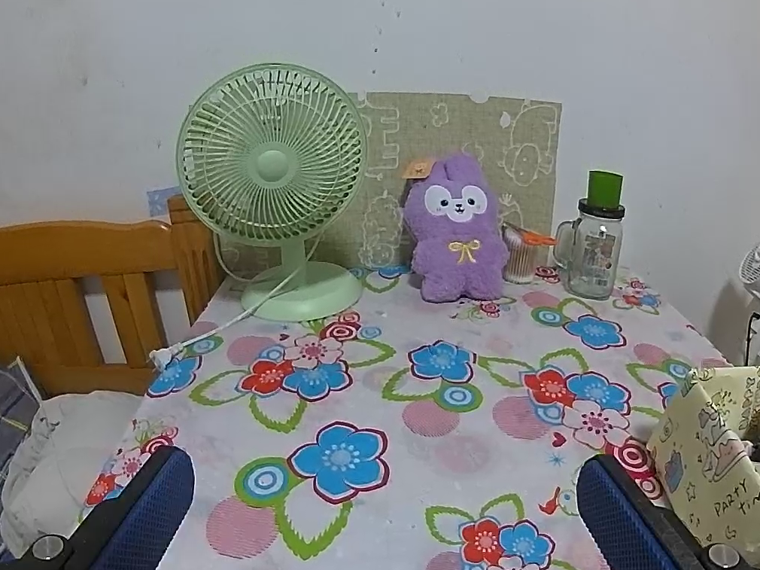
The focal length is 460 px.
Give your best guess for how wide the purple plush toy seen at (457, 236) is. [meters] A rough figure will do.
approx. 0.12 m
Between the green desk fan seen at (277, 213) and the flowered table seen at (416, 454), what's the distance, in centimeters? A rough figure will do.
approx. 30 cm
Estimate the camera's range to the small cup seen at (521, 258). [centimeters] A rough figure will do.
approx. 68 cm
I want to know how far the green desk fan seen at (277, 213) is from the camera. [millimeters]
approx. 499 mm
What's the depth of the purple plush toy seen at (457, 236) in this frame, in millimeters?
approx. 622 mm
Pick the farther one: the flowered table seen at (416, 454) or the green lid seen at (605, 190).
the green lid
